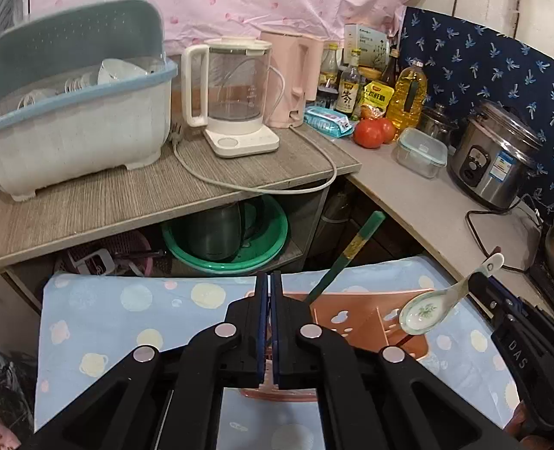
The camera is separated from the surface at <309, 106> by 0.787 m.
The surface at <245, 48> and the surface at <229, 142> differ in depth, and the closer of them is the surface at <245, 48>.
Looking through the camera, the surface at <361, 76> is about 0.800 m away.
From the camera, the surface at <250, 31> is more distant than the surface at <45, 272> by 0.123 m.
By my estimate, the surface at <136, 84> is 0.309 m from the camera.
The segment joining the surface at <309, 106> and the surface at <250, 31> has a length of 0.308 m.
